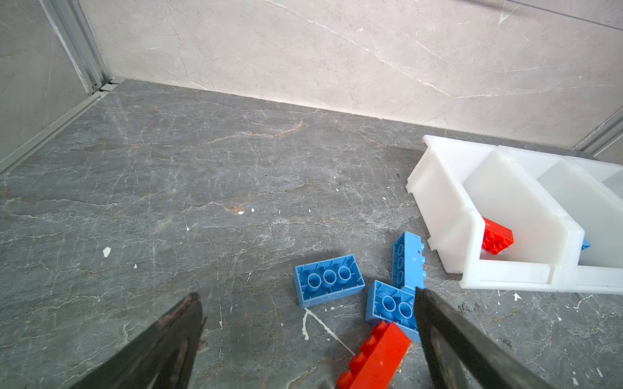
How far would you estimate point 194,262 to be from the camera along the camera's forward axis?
222 millimetres

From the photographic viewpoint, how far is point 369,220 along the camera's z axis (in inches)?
11.62

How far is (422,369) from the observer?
195mm

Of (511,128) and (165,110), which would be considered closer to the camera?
(165,110)

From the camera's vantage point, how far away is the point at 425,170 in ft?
1.02

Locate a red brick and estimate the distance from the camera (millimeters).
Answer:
(377, 360), 168 millimeters

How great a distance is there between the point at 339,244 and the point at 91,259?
249 millimetres

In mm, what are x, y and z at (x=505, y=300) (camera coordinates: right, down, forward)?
(225, 127, 253)

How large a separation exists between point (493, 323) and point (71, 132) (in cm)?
57.5

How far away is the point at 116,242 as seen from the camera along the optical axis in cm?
22.1

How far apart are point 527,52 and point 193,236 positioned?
0.67m

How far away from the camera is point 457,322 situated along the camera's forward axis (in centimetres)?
7.2

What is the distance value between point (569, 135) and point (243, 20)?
33.20 inches

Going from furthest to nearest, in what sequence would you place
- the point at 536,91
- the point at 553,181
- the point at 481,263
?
the point at 536,91
the point at 553,181
the point at 481,263

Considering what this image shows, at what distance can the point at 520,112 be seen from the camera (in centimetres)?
53.0

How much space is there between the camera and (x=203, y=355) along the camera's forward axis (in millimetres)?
176

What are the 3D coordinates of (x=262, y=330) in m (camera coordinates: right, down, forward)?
(-0.043, 0.121, 0.194)

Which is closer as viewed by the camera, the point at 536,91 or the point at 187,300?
the point at 187,300
